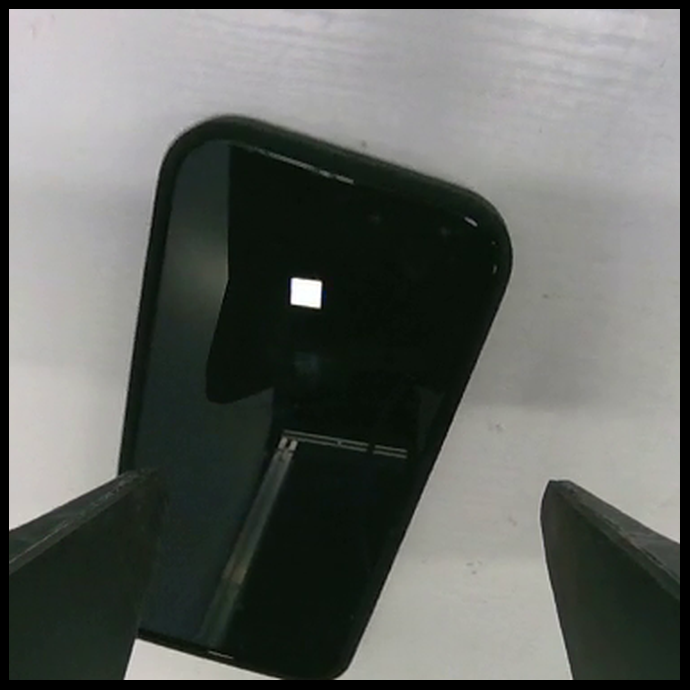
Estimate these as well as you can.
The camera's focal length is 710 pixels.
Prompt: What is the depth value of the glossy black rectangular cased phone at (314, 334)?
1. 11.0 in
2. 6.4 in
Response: 2

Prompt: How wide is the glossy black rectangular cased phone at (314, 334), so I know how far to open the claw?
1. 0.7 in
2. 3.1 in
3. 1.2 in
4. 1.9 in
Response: 2

